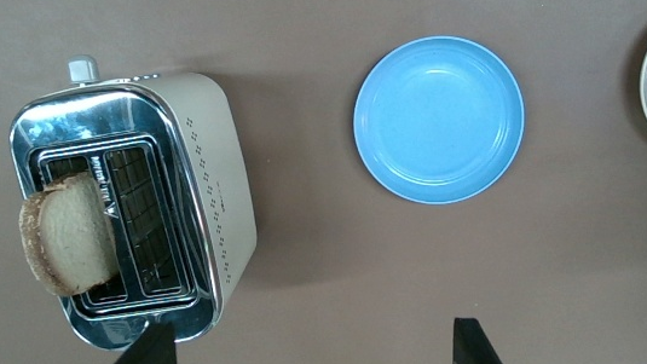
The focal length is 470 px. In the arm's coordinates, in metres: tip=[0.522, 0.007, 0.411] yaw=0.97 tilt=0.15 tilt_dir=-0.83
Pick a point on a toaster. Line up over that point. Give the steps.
Toaster: pixel (154, 137)
Where the gripper would land: (350, 120)
Gap right in the image ≈ -0.161 m
Gap up in the image ≈ 0.021 m (measured in the arm's xy plane; from this camera angle, the point appears below the landing spot)
Image right, in the arm's axes = (cos(yaw), sin(yaw)) = (cos(0.97), sin(0.97)) = (0.565, 0.825)
Image up, in the arm's axes = (-sin(yaw), cos(yaw)) = (-0.825, 0.565)
Move = gap right × image right + gap up × image up = -0.161 × (0.565, 0.825) + 0.021 × (-0.825, 0.565) = (-0.108, -0.121) m
New position = tip + move = (0.522, 0.007) + (-0.108, -0.121) = (0.414, -0.114) m
Length of the move = √((-0.108)² + (-0.121)²) = 0.162 m
Lined up already (within 0.02 m)? 0.162 ≥ 0.02, so no
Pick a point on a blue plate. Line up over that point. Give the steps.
Blue plate: pixel (438, 110)
Where the gripper would land: (350, 120)
Gap right in the image ≈ 0.106 m
Gap up in the image ≈ 0.012 m
Image right, in the arm's axes = (cos(yaw), sin(yaw)) = (cos(0.97), sin(0.97)) = (0.565, 0.825)
Image up, in the arm's axes = (-sin(yaw), cos(yaw)) = (-0.825, 0.565)
Move = gap right × image right + gap up × image up = 0.106 × (0.565, 0.825) + 0.012 × (-0.825, 0.565) = (0.050, 0.094) m
New position = tip + move = (0.522, 0.007) + (0.050, 0.094) = (0.572, 0.101) m
Length of the move = √(0.050² + 0.094²) = 0.106 m
Lined up already (within 0.02 m)? 0.106 ≥ 0.02, so no
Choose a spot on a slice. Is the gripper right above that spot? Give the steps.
Slice: pixel (68, 236)
Where the gripper would land: (350, 120)
Gap right in the image ≈ -0.233 m
Gap up in the image ≈ -0.058 m
Image right, in the arm's axes = (cos(yaw), sin(yaw)) = (cos(0.97), sin(0.97)) = (0.565, 0.825)
Image up, in the arm's axes = (-sin(yaw), cos(yaw)) = (-0.825, 0.565)
Move = gap right × image right + gap up × image up = -0.233 × (0.565, 0.825) + (-0.058) × (-0.825, 0.565) = (-0.084, -0.225) m
New position = tip + move = (0.522, 0.007) + (-0.084, -0.225) = (0.438, -0.218) m
Length of the move = √((-0.084)² + (-0.225)²) = 0.240 m
Lined up (within 0.02 m)? 0.240 ≥ 0.02, so no
